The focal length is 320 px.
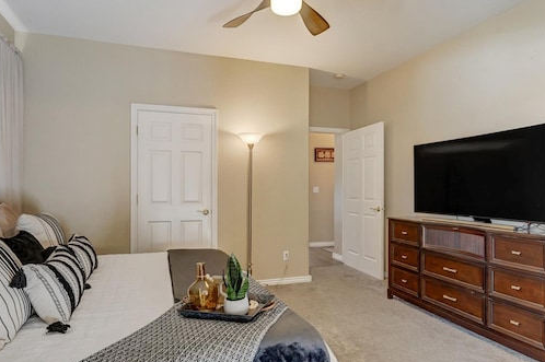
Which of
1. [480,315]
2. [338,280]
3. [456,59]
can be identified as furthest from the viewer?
[338,280]

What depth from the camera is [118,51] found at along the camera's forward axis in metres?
3.32

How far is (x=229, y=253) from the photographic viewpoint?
3.78 metres

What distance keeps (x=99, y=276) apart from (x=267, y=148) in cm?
248

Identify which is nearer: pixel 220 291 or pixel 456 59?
pixel 220 291

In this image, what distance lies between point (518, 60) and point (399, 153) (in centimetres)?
151

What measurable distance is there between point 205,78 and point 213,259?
2244mm

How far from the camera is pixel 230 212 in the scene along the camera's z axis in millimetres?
3747

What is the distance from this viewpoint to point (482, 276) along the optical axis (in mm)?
2558

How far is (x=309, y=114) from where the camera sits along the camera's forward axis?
15.1ft

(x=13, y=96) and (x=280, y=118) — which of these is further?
(x=280, y=118)

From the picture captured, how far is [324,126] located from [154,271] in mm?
3617

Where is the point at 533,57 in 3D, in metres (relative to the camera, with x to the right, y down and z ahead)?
(2.13, -1.01, 2.81)

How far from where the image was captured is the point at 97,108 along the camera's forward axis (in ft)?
10.6

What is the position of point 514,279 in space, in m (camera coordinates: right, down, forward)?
(1.69, 0.69, 2.35)

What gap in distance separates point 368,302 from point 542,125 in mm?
2097

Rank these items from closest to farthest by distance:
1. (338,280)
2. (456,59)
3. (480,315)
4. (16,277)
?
(16,277)
(480,315)
(456,59)
(338,280)

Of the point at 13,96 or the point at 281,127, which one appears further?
the point at 281,127

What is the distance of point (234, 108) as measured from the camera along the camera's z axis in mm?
3780

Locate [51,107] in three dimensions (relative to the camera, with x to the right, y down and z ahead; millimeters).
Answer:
(-2229, -738, 3079)

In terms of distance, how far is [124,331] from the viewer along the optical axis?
3.76ft

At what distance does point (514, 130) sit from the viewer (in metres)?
2.64

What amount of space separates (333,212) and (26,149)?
543cm
